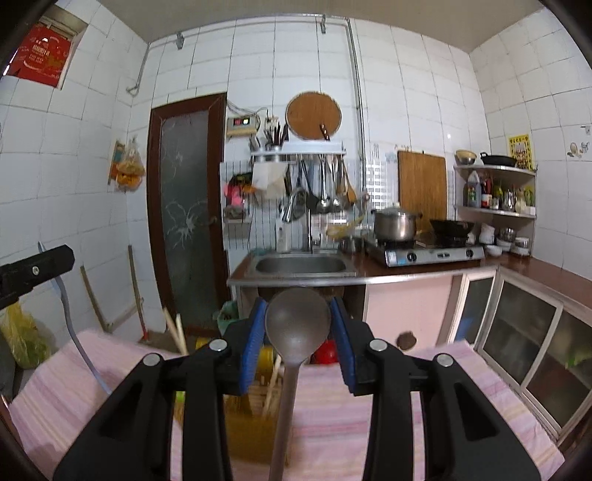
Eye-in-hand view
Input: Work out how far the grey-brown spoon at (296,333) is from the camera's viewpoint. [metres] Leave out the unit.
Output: 0.11
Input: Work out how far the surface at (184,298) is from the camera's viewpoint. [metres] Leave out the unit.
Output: 1.64
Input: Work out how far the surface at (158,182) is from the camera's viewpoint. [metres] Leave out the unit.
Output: 1.45
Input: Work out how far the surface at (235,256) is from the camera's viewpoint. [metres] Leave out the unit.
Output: 1.54
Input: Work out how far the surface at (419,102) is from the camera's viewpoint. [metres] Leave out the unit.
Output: 1.35
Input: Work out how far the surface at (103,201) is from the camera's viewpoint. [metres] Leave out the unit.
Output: 1.18
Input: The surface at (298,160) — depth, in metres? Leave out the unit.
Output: 1.37
